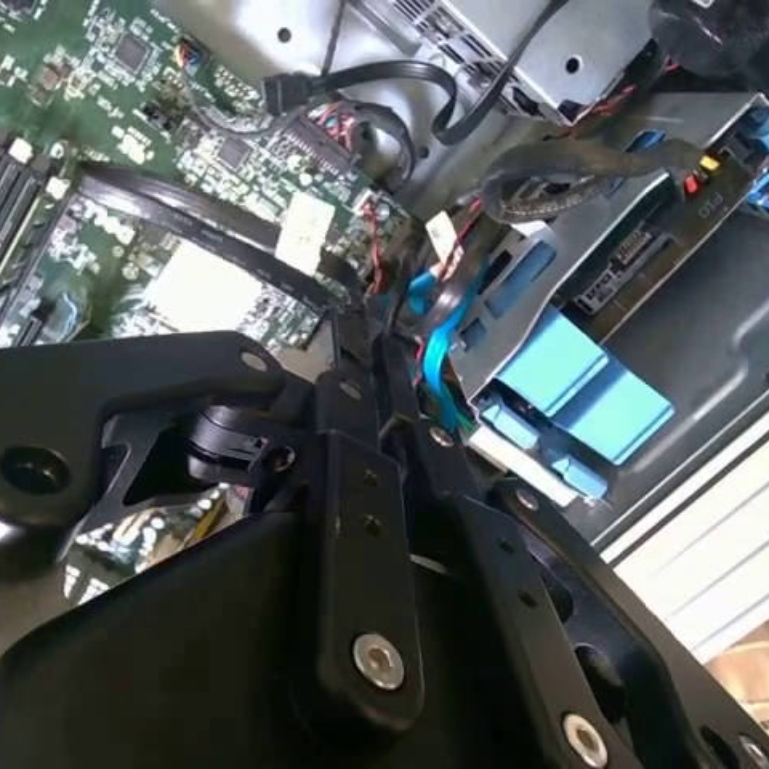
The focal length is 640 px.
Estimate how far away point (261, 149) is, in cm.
29.1
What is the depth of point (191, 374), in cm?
9.8
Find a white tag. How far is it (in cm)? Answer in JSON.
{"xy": [308, 220], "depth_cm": 18.7}
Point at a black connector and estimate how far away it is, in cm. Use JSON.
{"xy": [285, 92], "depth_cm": 25.7}
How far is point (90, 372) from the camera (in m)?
0.086
